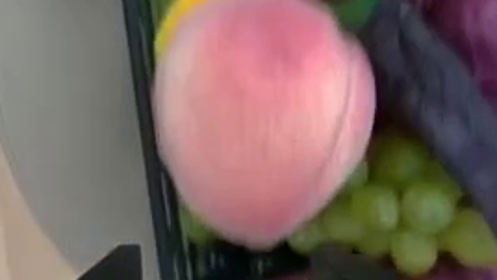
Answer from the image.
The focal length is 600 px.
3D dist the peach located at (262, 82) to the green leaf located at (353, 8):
0.047 m
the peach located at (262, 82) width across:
0.068 m
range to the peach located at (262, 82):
0.166 m
